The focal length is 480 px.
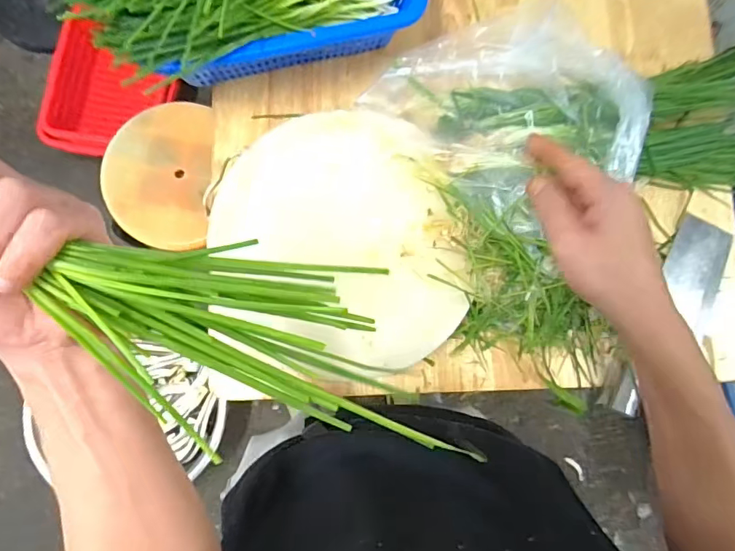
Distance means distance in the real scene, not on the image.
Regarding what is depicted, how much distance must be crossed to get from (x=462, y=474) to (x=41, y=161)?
1417mm

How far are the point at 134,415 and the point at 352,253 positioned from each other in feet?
1.246

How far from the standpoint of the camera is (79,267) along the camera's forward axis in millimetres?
240

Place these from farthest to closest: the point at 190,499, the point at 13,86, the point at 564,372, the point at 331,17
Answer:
the point at 13,86
the point at 564,372
the point at 331,17
the point at 190,499

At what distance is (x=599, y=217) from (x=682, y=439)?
0.154m

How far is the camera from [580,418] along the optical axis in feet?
4.523

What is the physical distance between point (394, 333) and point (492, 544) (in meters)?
0.349

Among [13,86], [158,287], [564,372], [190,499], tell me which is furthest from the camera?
[13,86]

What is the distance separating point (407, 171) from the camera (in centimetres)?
65.1

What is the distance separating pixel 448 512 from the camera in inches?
12.75

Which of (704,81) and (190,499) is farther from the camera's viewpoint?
(704,81)

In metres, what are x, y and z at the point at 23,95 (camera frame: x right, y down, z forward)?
(-1.032, -0.541, 1.430)

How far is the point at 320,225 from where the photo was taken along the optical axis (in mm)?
623

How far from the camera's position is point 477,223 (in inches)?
24.68

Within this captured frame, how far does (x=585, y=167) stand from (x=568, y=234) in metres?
0.051

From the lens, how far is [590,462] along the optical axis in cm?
137.1

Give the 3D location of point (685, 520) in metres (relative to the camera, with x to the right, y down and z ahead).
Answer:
(0.209, 0.161, 0.317)

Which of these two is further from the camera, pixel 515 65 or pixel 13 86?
pixel 13 86

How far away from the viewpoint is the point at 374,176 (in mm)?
636

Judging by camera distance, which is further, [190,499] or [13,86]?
[13,86]

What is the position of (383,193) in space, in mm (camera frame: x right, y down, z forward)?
(22, -111, 640)

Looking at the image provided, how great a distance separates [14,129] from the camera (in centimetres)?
130.1

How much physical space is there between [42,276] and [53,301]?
1.5cm
